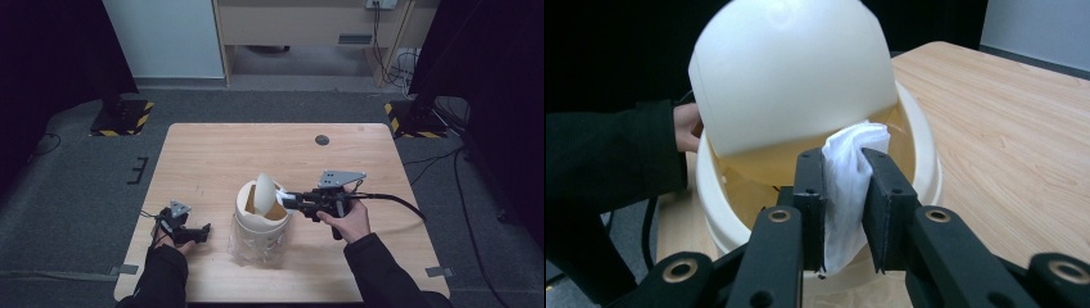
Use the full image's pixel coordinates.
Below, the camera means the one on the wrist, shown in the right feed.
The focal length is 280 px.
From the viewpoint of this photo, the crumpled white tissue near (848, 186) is 9.2 centimetres away.
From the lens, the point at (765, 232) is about 6.5 centimetres away.
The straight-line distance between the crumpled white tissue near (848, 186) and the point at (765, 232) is 3.6 centimetres.
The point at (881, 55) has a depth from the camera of 12.3 centimetres.
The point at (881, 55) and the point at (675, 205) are 35.0 centimetres apart.
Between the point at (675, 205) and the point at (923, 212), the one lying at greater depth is the point at (675, 205).
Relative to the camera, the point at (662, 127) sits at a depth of 30.4 centimetres.
